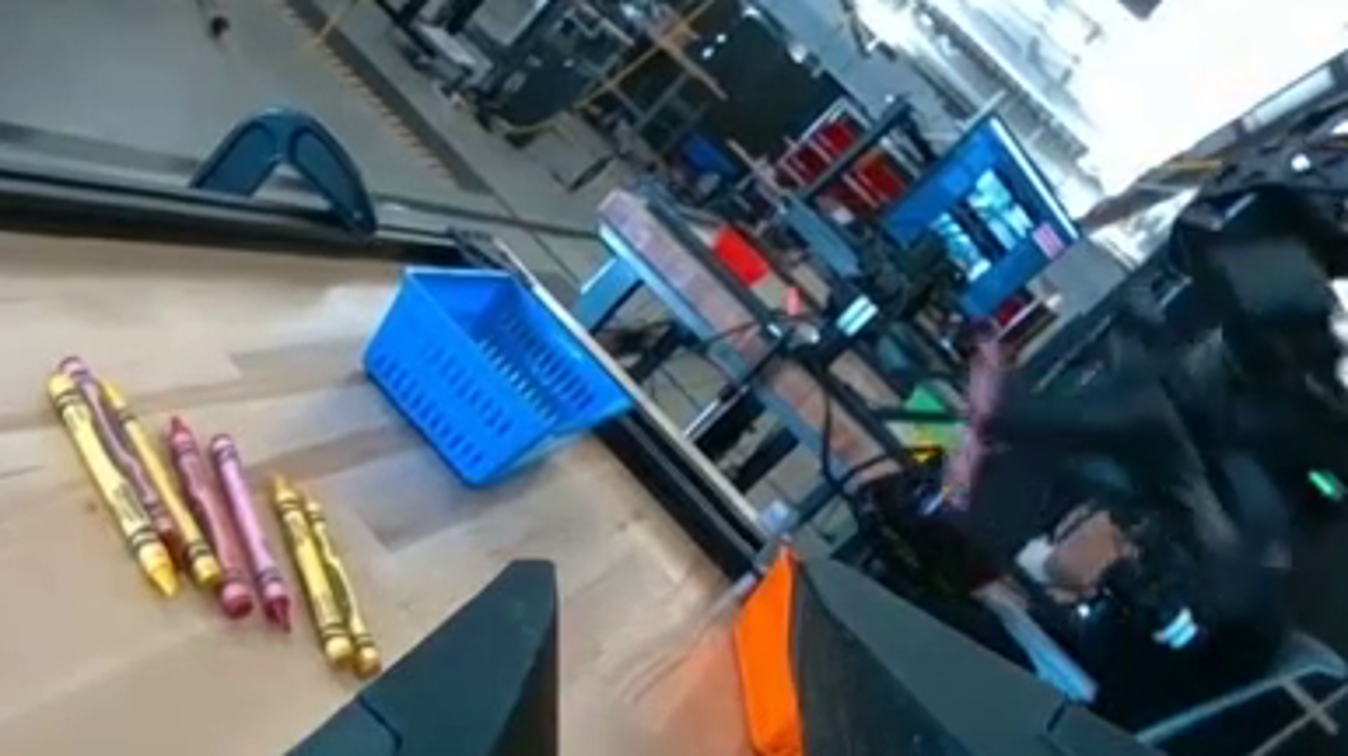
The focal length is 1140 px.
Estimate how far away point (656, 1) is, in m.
4.418
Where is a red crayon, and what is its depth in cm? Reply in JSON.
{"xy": [201, 488], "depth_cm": 39.5}
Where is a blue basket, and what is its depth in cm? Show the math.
Location: (481, 365)
Edges: (403, 278), (555, 447)
Size in the image = √((555 − 403)² + (447 − 278)²) = 227 px
Physical size ≈ 11.0 cm
Depth = focal length × physical size / size in the image = 1140 × 11.0 / 227 = 55.2 cm
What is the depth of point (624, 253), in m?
1.795
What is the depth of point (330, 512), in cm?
45.9
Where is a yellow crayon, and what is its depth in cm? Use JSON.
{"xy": [68, 397], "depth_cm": 37.8}
